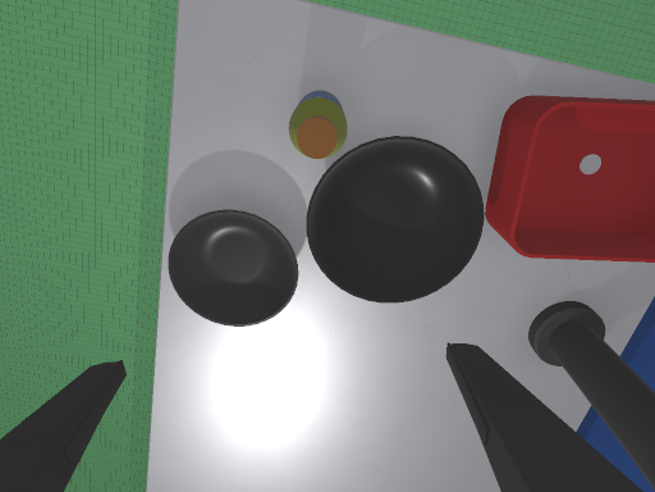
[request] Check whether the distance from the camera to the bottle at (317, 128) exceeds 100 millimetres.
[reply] Yes
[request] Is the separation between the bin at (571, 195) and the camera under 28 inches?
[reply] Yes
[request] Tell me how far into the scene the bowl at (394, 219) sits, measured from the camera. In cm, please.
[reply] About 50.6 centimetres
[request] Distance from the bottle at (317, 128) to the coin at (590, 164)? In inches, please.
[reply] About 13.4 inches
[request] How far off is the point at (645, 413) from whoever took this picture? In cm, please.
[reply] About 39.8 centimetres
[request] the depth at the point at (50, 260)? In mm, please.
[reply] About 1546 millimetres
